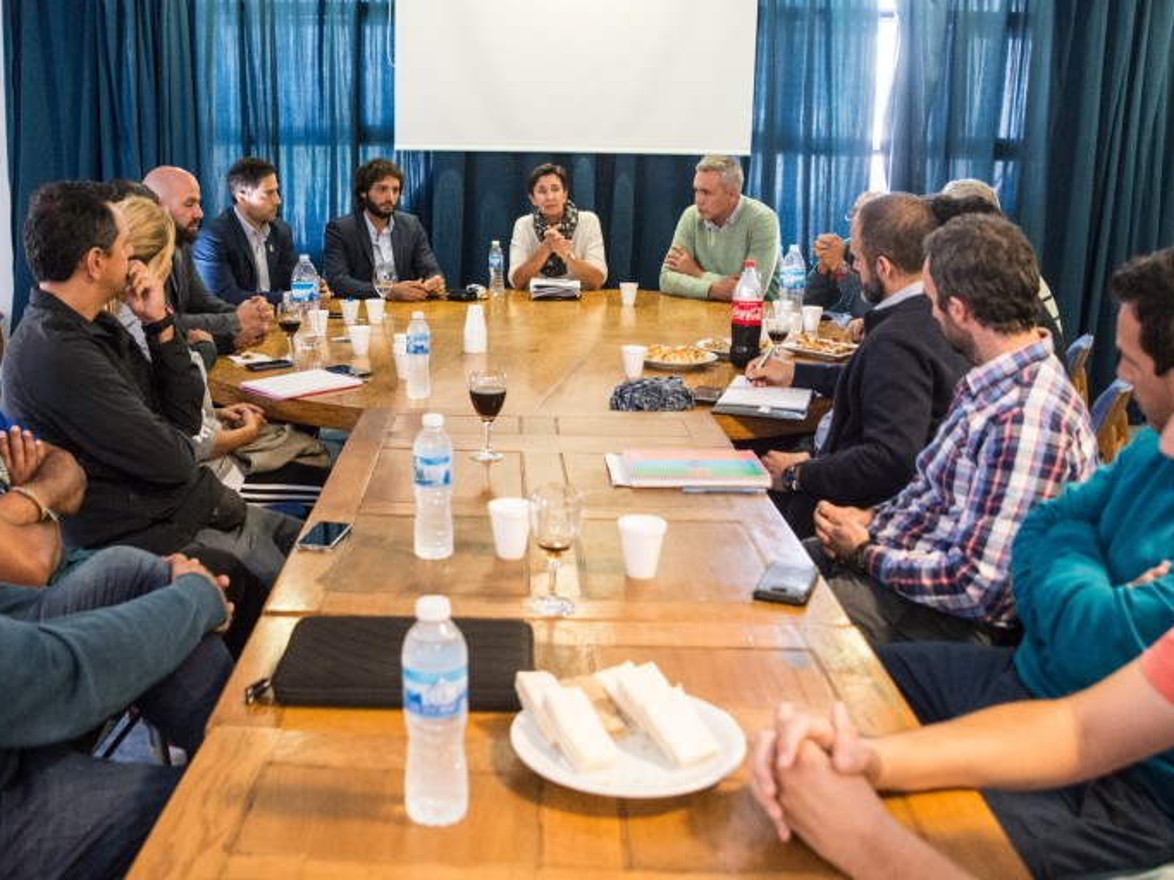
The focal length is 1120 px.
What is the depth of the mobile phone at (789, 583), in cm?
162.3
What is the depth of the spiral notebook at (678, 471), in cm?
215.6
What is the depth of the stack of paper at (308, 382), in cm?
297.5
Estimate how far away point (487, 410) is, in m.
2.167
